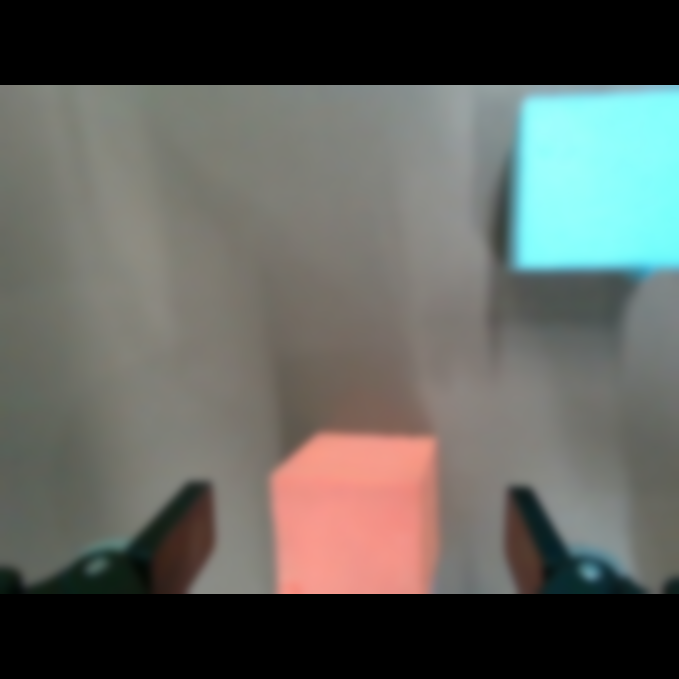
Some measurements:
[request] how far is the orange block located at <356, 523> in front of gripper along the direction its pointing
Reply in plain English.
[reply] In the gripper's forward direction, the gap from the tips to the orange block located at <356, 523> measures 3.1 centimetres.
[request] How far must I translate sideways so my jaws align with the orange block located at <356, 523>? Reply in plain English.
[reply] Measured left/right from the fingertips, the orange block located at <356, 523> sits 0.4 centimetres left.
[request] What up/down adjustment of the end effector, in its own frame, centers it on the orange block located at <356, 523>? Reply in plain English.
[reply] In the gripper's frame, the orange block located at <356, 523>'s up/down displacement from the approach line is 2.0 centimetres down.
